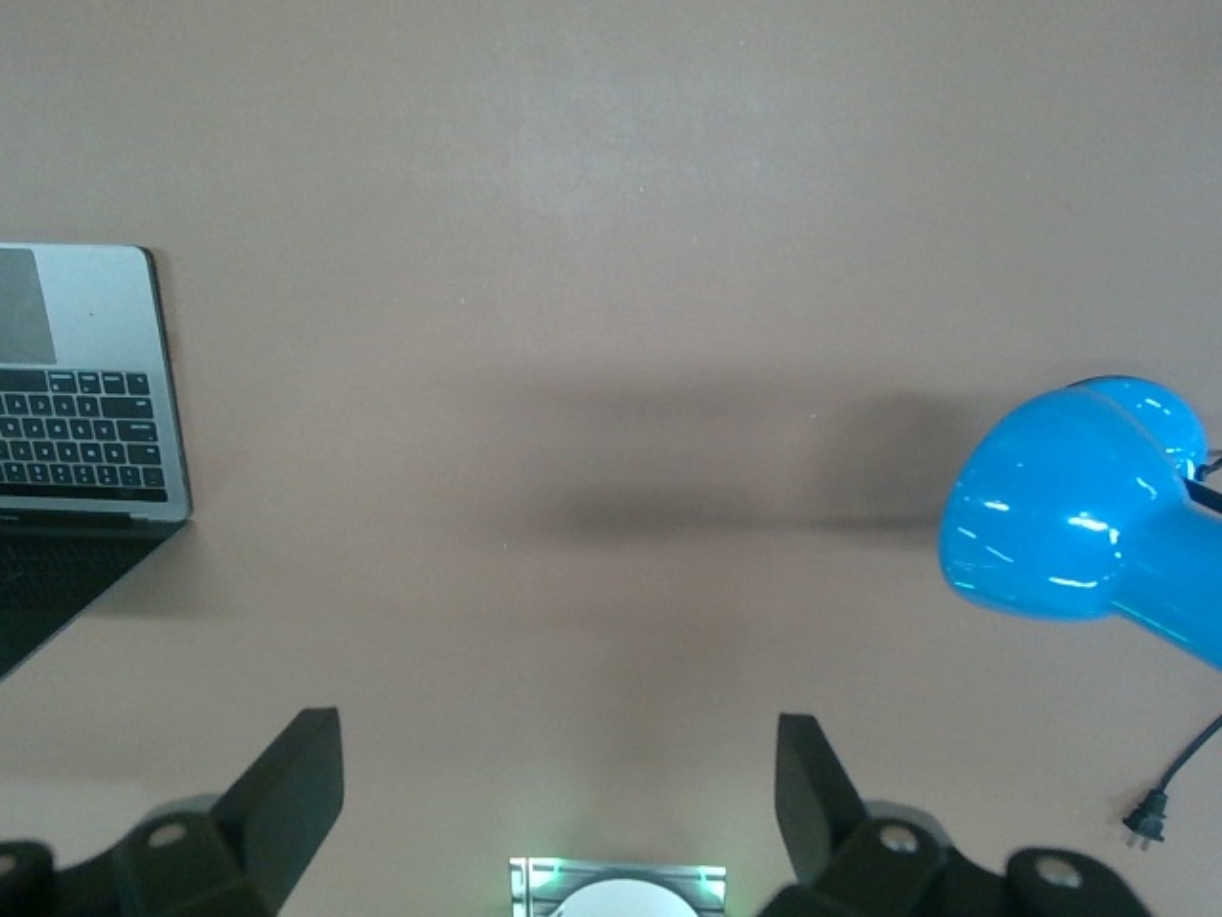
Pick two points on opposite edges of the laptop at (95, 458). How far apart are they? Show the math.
Real size ≈ 25.0 cm
Edges: (95, 245), (95, 598)
Apparent size = 598 - 245 = 353 px
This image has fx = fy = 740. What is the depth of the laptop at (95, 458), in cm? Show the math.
Distance from the camera = focal length × real size / apparent size = 740 × 25.0 / 353 = 52.4 cm
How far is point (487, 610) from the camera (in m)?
0.60
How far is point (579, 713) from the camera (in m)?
0.62
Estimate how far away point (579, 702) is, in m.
0.62
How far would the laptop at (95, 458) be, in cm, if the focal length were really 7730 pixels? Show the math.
Distance from the camera = focal length × real size / apparent size = 7730 × 25.0 / 353 = 547.5 cm
